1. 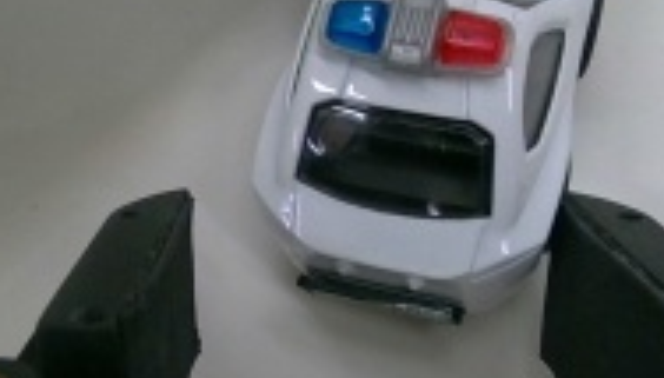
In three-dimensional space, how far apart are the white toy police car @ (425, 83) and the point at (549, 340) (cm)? About 3.7 centimeters
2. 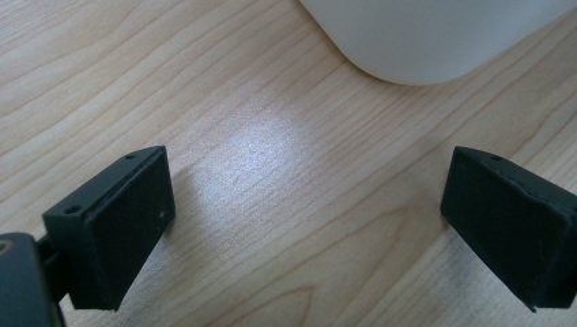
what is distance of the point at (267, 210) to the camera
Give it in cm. About 10.3 centimeters
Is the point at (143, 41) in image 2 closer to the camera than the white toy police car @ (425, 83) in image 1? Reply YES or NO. NO
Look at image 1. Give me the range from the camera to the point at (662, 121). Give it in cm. About 12.1 centimeters
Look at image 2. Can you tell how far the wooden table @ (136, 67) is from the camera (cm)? About 11.6 centimeters
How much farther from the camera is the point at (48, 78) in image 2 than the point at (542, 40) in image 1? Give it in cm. 2.2 centimeters
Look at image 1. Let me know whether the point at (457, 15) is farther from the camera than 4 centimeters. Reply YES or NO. YES
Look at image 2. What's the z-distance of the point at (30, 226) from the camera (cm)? About 9.9 centimeters
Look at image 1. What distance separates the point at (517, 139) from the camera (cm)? About 8.9 centimeters
